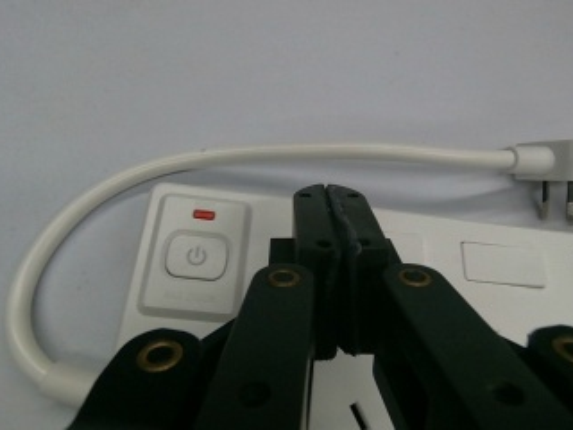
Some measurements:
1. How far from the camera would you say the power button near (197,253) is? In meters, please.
0.118 m.
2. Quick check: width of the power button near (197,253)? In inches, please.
Roughly 0.7 in.
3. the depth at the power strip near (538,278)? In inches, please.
Around 5.2 in.
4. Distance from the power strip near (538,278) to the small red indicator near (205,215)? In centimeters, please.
Roughly 11.5 cm.
